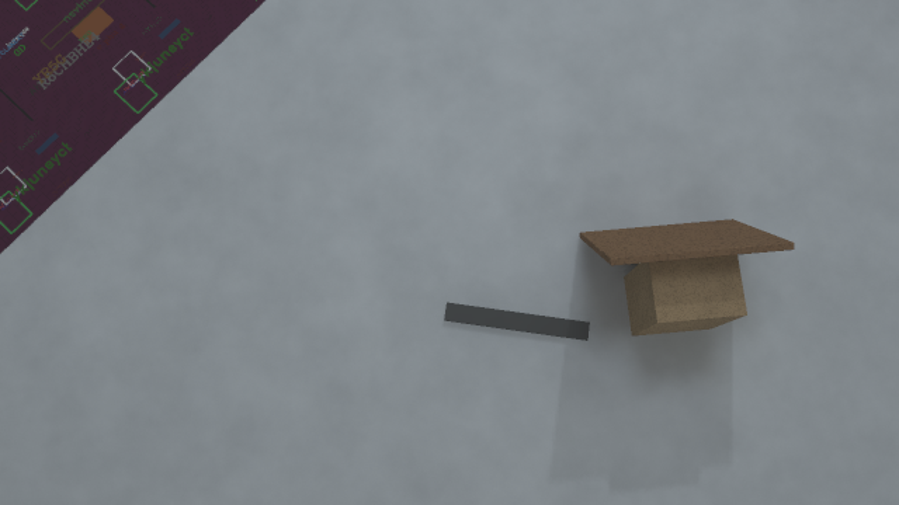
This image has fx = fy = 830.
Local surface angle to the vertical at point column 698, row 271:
90 degrees
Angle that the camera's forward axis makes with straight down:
12 degrees
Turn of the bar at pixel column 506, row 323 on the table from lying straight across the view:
8 degrees
